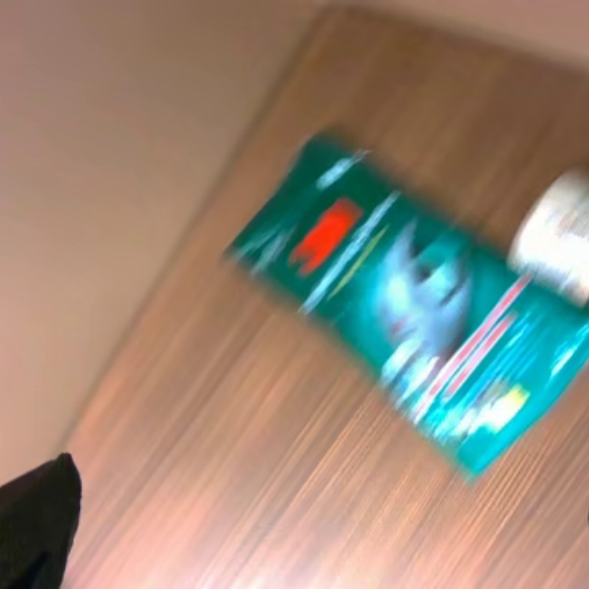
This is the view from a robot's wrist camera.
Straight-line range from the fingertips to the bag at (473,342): 0.303 m.
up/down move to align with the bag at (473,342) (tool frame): Down by 0.120 m.
